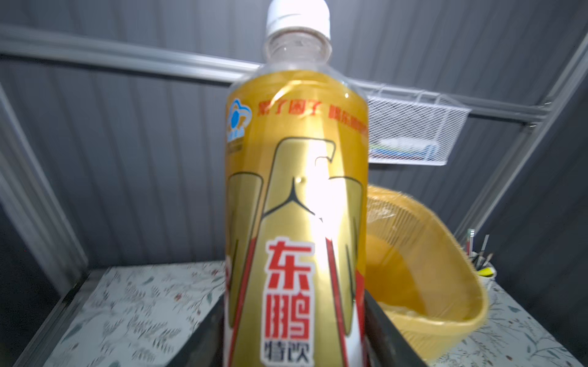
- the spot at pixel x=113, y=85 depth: 35.6 cm.
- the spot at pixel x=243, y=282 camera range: 6.0 cm.
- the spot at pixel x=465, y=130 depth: 55.8 cm.
